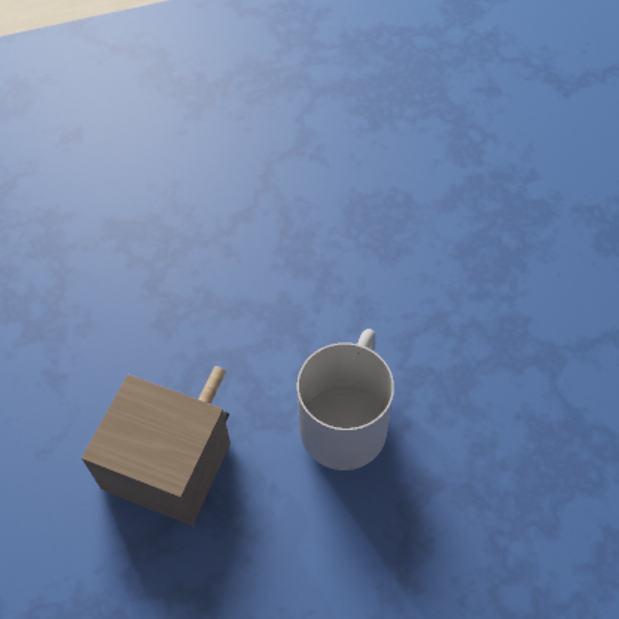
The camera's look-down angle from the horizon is 59 degrees.
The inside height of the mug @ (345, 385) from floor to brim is 7 cm.
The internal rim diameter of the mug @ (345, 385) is 7 cm.
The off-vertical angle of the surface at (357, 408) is 90 degrees.
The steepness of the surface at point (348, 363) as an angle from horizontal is 90 degrees.
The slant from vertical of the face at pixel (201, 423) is 90 degrees.
